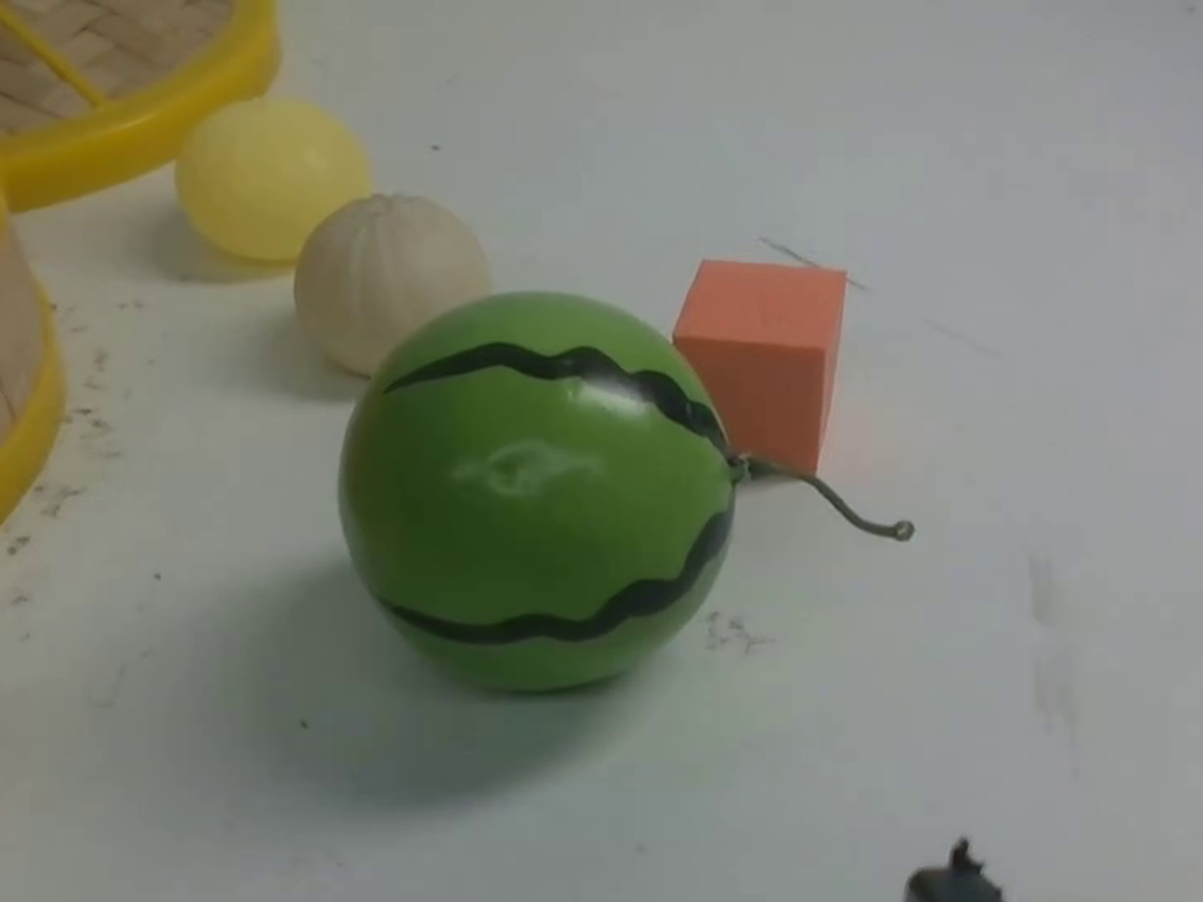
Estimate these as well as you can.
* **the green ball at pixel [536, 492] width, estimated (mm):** 69
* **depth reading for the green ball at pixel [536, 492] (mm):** 248
